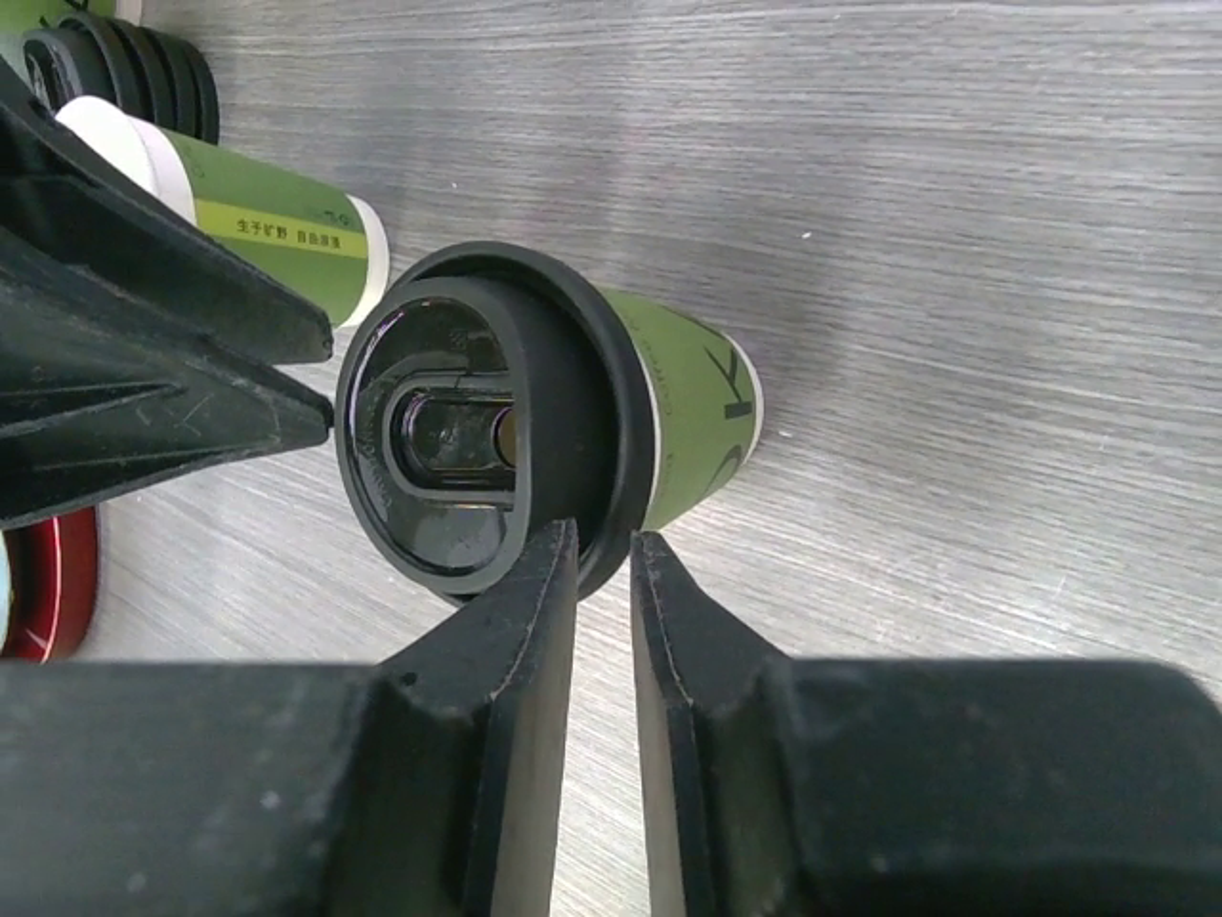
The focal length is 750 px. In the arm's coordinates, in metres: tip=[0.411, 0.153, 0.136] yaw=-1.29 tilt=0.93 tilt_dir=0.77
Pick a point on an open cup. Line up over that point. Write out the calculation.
Open cup: pixel (268, 230)
Where the gripper would land: (603, 546)
Offset right in the picture ≈ -0.181 m
Offset up in the picture ≈ 0.091 m
Picture right, in the arm's axes = (cos(yaw), sin(yaw)) = (cos(-1.29), sin(-1.29)) = (0.277, -0.961)
Picture up, in the arm's axes = (-sin(yaw), cos(yaw)) = (0.961, 0.277)
Move = offset right × picture right + offset up × picture up = -0.181 × (0.277, -0.961) + 0.091 × (0.961, 0.277) = (0.037, 0.199) m
New position = tip + move = (0.411, 0.153) + (0.037, 0.199) = (0.448, 0.352) m
Distance to move = √(0.037² + 0.199²) = 0.202 m
Already lined up (within 0.02 m)? 0.202 ≥ 0.02, so no
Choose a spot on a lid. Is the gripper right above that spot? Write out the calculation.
Lid: pixel (480, 428)
Where the gripper would land: (603, 546)
Offset right in the picture ≈ -0.032 m
Offset up in the picture ≈ 0.022 m
Picture right, in the arm's axes = (cos(yaw), sin(yaw)) = (cos(-1.29), sin(-1.29)) = (0.277, -0.961)
Picture up, in the arm's axes = (-sin(yaw), cos(yaw)) = (0.961, 0.277)
Move = offset right × picture right + offset up × picture up = -0.032 × (0.277, -0.961) + 0.022 × (0.961, 0.277) = (0.012, 0.037) m
New position = tip + move = (0.411, 0.153) + (0.012, 0.037) = (0.423, 0.190) m
Distance to move = √(0.012² + 0.037²) = 0.039 m
Lined up (within 0.02 m)? 0.039 ≥ 0.02, so no
